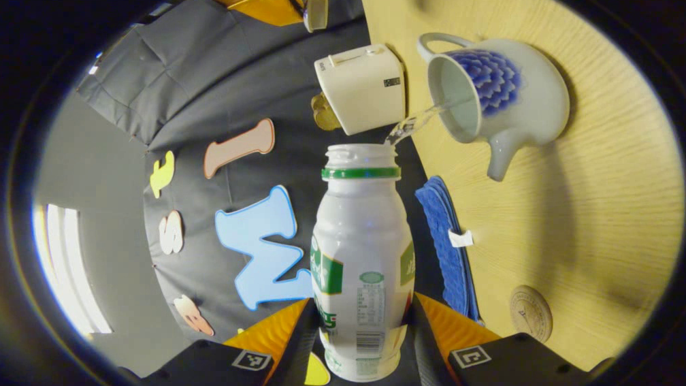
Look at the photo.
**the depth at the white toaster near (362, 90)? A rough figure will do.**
38 centimetres

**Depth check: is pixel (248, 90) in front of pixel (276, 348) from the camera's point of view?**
no

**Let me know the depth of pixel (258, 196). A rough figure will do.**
60 centimetres

